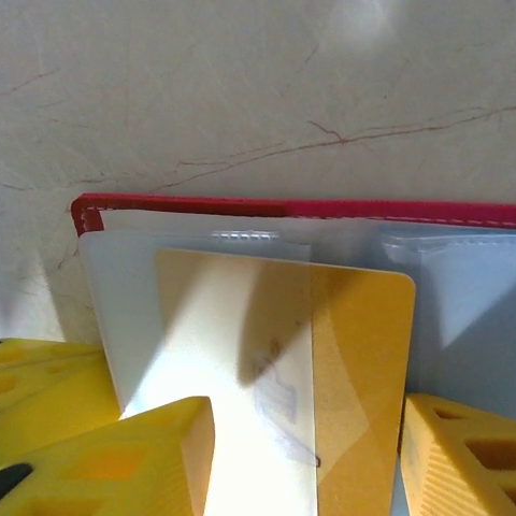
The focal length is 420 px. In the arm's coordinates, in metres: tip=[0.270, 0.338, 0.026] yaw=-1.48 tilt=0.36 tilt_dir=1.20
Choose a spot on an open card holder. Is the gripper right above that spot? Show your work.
Open card holder: pixel (313, 208)
Spot straight below the gripper: (305, 415)
Offset right in the picture ≈ -0.001 m
Offset up in the picture ≈ 0.045 m
Picture right, in the arm's axes = (cos(yaw), sin(yaw)) = (cos(-1.48), sin(-1.48)) = (0.091, -0.996)
Picture up, in the arm's axes = (-sin(yaw), cos(yaw)) = (0.996, 0.091)
Move = offset right × picture right + offset up × picture up = -0.001 × (0.091, -0.996) + 0.045 × (0.996, 0.091) = (0.045, 0.005) m
Target = tip + move = (0.270, 0.338) + (0.045, 0.005) = (0.315, 0.343) m
Length of the move = √(0.045² + 0.005²) = 0.045 m
Lined up (within 0.02 m)? 0.045 ≥ 0.02, so no
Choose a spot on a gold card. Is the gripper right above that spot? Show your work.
Gold card: pixel (356, 344)
Spot straight below the gripper: (305, 415)
Offset right in the picture ≈ 0.011 m
Offset up in the picture ≈ 0.021 m
Picture right, in the arm's axes = (cos(yaw), sin(yaw)) = (cos(-1.48), sin(-1.48)) = (0.091, -0.996)
Picture up, in the arm's axes = (-sin(yaw), cos(yaw)) = (0.996, 0.091)
Move = offset right × picture right + offset up × picture up = 0.011 × (0.091, -0.996) + 0.021 × (0.996, 0.091) = (0.022, -0.009) m
Target = tip + move = (0.270, 0.338) + (0.022, -0.009) = (0.292, 0.329) m
Length of the move = √(0.022² + (-0.009)²) = 0.024 m
Lined up (within 0.02 m)? 0.024 ≥ 0.02, so no
